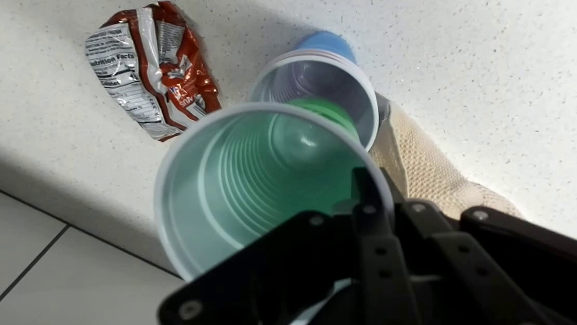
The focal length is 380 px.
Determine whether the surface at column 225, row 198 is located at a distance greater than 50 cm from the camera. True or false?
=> False.
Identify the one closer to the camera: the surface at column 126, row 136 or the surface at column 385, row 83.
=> The surface at column 385, row 83.
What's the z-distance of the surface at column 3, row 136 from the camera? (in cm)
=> 50.7 cm.
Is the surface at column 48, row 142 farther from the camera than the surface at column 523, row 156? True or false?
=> True.
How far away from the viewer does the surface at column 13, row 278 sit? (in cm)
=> 51.7 cm.
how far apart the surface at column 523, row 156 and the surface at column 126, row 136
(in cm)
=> 44.4 cm.
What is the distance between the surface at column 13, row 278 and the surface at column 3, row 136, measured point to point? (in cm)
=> 18.7 cm.
